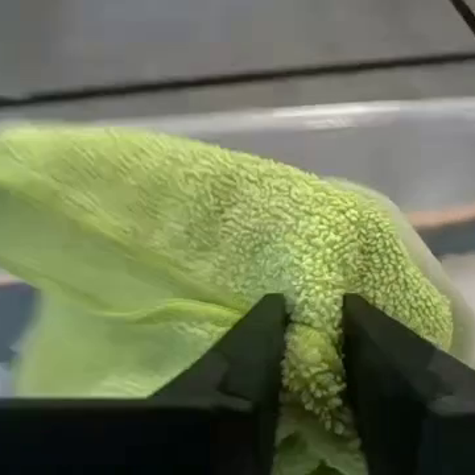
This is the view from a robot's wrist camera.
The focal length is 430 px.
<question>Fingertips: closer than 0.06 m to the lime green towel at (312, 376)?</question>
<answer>Yes.</answer>
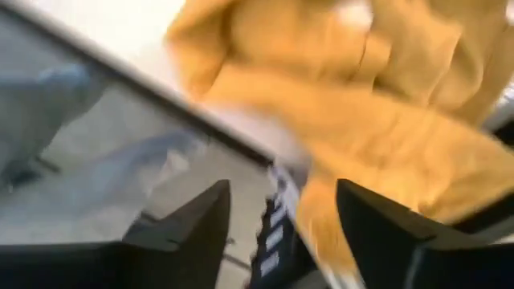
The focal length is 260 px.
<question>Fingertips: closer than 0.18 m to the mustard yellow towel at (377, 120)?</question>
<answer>Yes.</answer>
